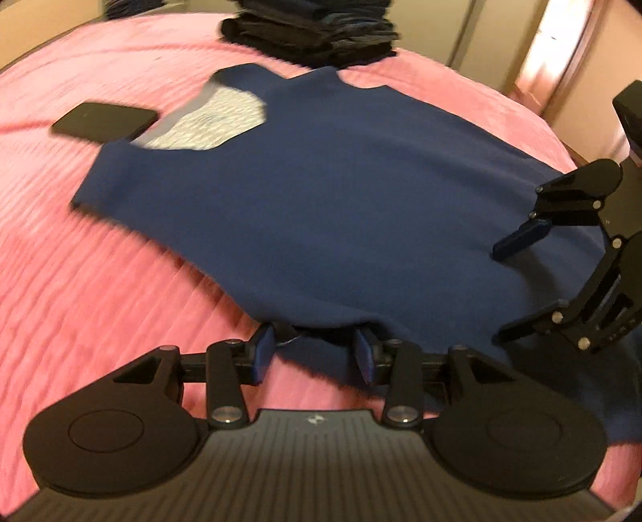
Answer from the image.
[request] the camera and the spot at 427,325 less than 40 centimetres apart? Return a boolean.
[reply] true
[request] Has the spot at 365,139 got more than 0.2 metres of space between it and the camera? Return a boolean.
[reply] true
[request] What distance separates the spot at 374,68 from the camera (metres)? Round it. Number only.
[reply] 0.48
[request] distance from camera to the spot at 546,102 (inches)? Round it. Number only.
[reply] 81
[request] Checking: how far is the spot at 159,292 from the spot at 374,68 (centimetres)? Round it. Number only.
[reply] 53
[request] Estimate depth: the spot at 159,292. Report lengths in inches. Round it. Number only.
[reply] 7
